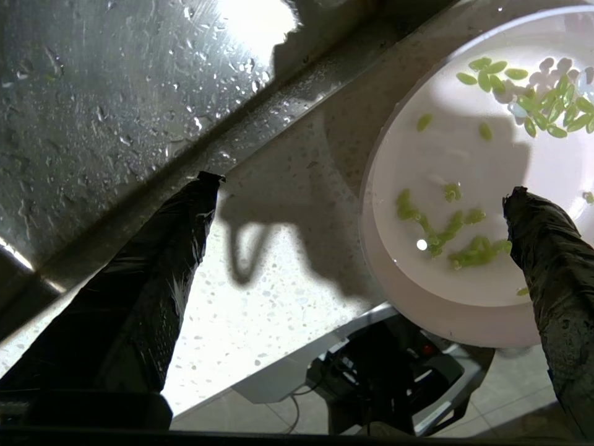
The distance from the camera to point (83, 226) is 457 mm.
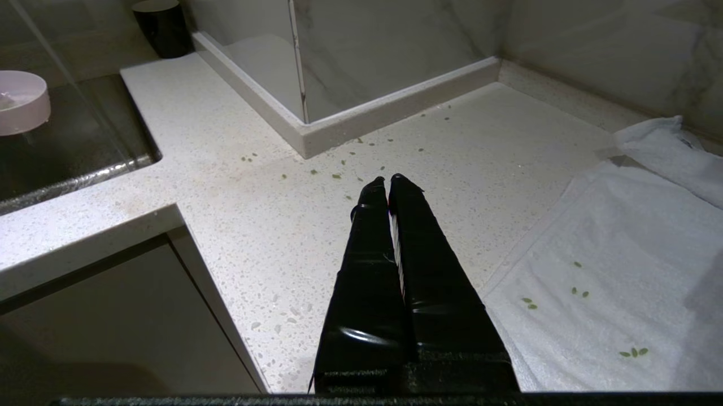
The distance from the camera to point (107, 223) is 432 mm.
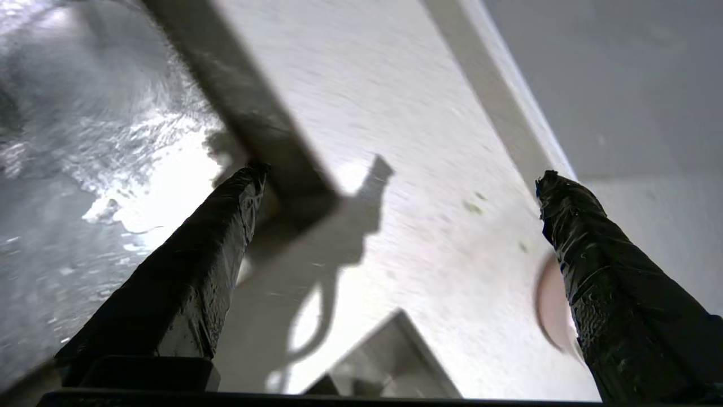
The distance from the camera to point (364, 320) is 314 mm.
